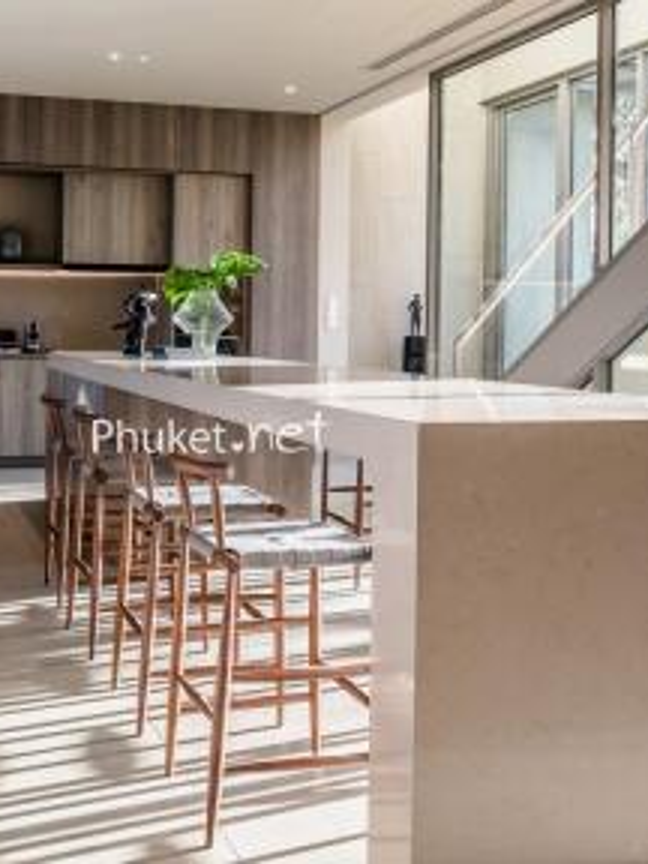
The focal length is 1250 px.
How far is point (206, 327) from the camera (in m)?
4.887
